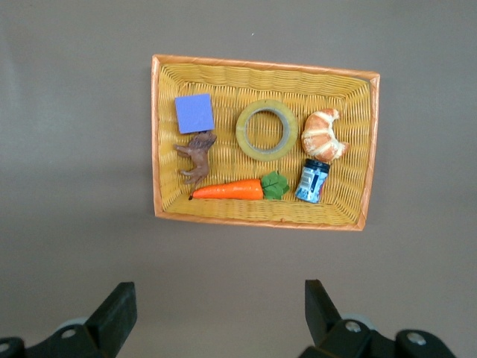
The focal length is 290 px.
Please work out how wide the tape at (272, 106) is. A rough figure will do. 11 cm
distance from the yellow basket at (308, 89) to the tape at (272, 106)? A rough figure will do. 8 cm
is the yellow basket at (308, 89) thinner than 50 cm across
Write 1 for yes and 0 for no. 1
